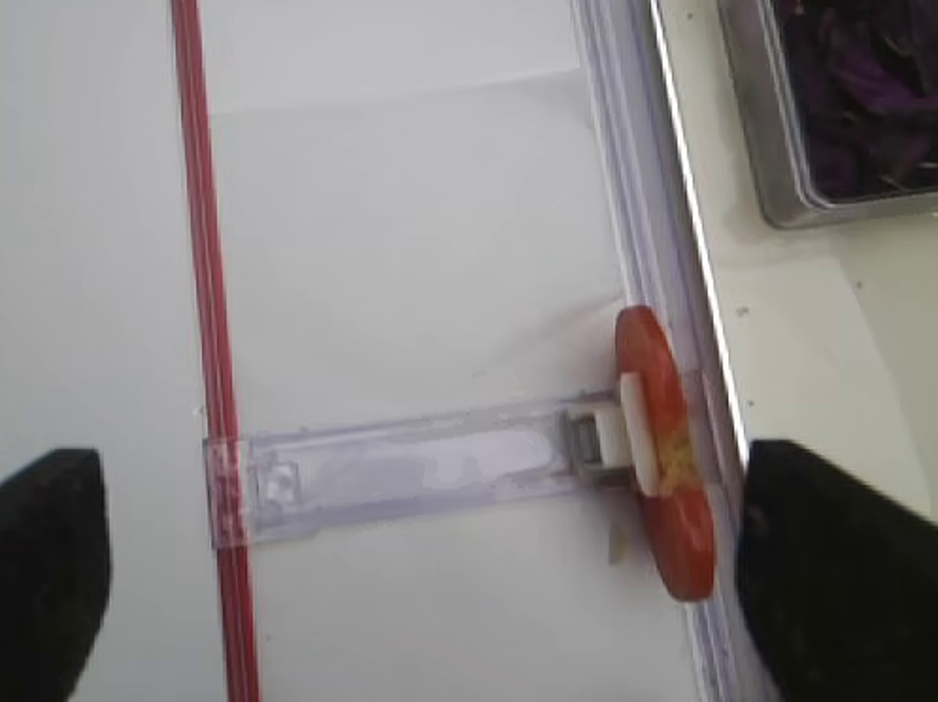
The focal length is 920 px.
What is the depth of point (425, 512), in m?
0.340
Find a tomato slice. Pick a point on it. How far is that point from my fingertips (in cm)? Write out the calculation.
Where the fingertips would meet: pixel (426, 509), depth ≈ 12.1 cm
Tomato slice: pixel (678, 519), depth ≈ 28.7 cm
Forward = object depth - fingertip depth = 28.7 - 12.1 = 16.6 cm
Right of the fingertips ≈ 7.9 cm
Down from the fingertips ≈ 4.1 cm
Total distance = sqrt(forward^2 + right^2 + down^2) = sqrt(16.6^2 + 7.9^2 + 4.1^2) = 18.8 cm
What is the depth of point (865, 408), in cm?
34.9
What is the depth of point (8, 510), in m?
0.096
